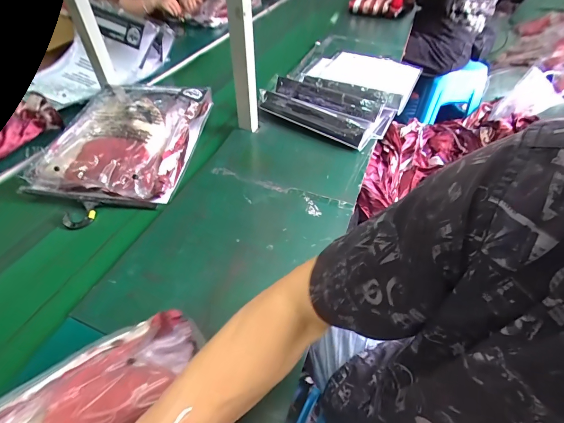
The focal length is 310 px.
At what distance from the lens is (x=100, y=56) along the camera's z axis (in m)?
0.810

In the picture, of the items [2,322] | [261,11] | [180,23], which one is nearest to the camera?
[2,322]

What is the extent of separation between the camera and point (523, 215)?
0.166m

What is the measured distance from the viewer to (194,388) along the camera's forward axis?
0.279 m

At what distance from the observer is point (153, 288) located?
0.490 meters

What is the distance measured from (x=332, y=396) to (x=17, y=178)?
736 millimetres

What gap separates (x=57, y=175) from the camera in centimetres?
62.9

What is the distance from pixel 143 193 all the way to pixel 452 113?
1718 millimetres

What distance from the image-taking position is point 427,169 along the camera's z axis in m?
1.138

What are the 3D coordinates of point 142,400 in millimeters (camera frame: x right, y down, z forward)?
(-136, 185, 300)

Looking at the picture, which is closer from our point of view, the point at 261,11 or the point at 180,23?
the point at 180,23

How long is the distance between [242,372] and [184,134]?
1.937 feet

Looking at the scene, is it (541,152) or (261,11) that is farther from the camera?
(261,11)

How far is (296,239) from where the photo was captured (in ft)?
1.853

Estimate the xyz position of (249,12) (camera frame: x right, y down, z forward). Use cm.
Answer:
(-6.5, -39.5, 60.9)

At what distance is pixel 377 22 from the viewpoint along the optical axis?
149.9cm

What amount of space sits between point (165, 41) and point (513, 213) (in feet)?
3.697

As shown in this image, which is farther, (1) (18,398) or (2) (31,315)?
(2) (31,315)

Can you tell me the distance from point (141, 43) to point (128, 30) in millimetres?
51

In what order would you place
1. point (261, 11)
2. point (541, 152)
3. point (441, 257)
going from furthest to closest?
point (261, 11), point (441, 257), point (541, 152)

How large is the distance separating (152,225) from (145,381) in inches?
13.20

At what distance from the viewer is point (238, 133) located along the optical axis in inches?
31.51

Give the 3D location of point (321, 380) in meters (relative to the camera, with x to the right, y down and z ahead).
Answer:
(0.073, 0.311, 0.564)
